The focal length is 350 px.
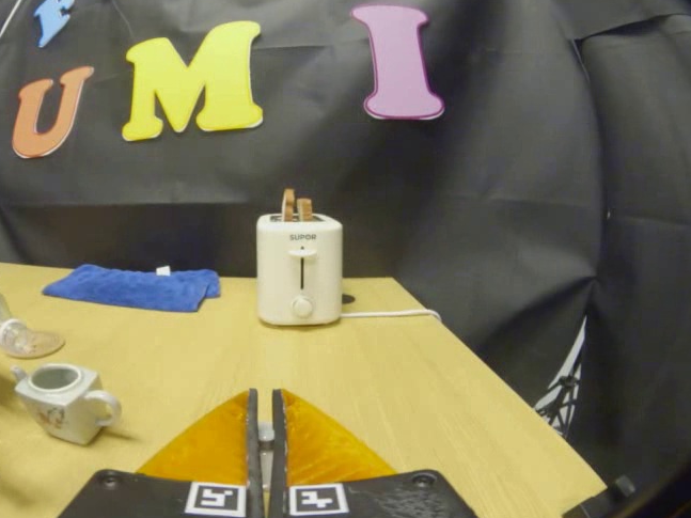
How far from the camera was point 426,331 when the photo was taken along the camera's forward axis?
503 mm

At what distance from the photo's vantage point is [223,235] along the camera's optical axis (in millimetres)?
749

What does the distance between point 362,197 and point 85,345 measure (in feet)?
1.966

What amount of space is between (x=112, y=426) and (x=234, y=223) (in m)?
0.586

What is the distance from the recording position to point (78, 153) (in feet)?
2.341

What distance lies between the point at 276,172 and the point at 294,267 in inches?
12.77

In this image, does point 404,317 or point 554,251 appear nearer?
point 404,317

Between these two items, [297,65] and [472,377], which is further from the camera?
[297,65]

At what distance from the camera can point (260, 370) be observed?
37.1 centimetres

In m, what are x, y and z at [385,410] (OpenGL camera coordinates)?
(0.044, -0.157, -0.299)

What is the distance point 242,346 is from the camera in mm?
434

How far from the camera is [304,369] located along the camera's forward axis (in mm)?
384

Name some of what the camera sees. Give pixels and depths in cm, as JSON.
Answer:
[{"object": "deep blue cloth", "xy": [136, 286], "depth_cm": 59.0}, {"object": "cream toaster", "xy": [299, 268], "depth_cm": 49.0}, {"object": "tan coaster", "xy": [38, 343], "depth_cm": 31.8}]

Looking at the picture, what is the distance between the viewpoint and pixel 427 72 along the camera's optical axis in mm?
634

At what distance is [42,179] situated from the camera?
72.6 centimetres

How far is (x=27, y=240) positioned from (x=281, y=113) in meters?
0.908

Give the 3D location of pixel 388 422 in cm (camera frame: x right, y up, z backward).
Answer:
(4.6, -16.0, -27.9)
